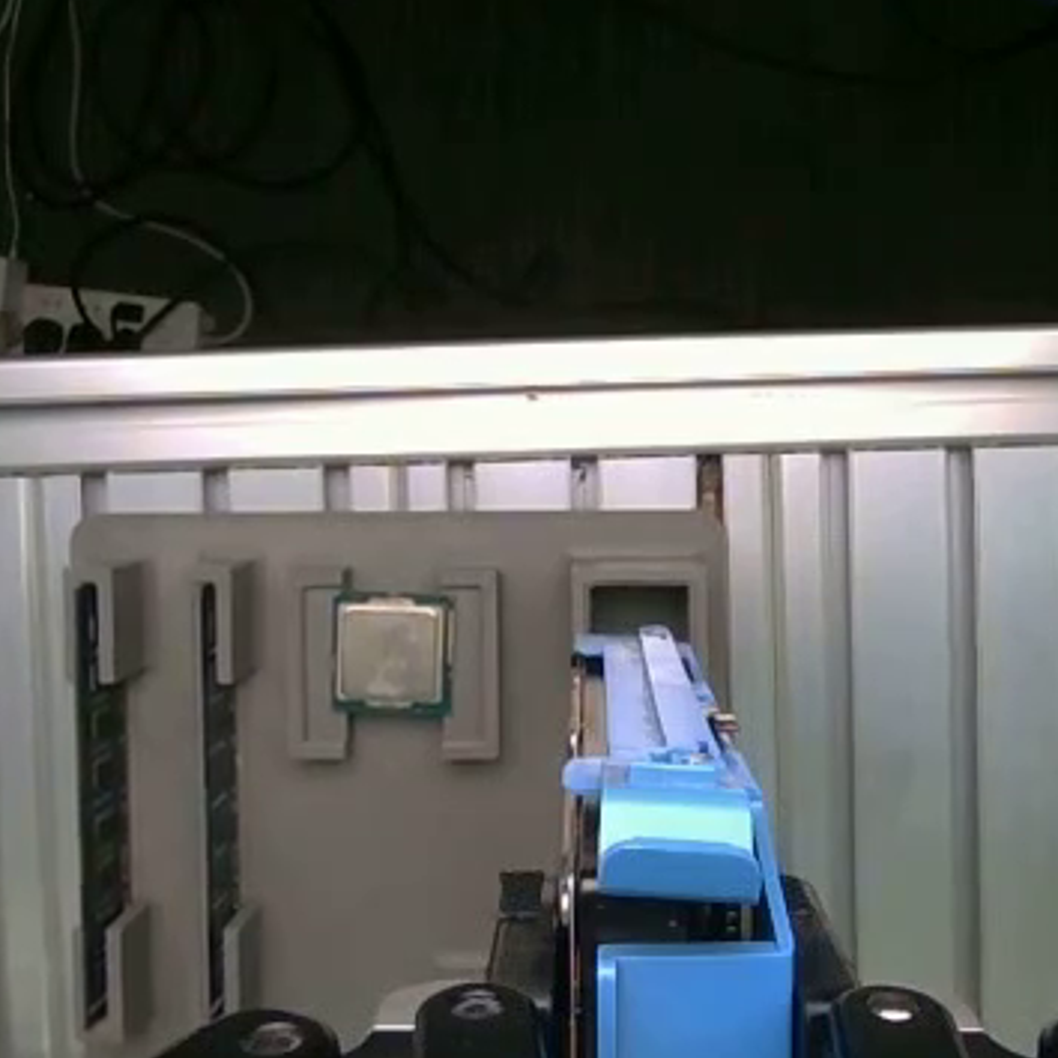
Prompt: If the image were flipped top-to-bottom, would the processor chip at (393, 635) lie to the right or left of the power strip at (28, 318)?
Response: right

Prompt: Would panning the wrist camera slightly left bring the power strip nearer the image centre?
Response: yes

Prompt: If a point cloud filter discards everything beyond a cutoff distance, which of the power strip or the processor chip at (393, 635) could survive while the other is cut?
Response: the processor chip

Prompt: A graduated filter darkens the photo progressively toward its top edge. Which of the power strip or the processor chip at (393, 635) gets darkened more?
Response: the power strip

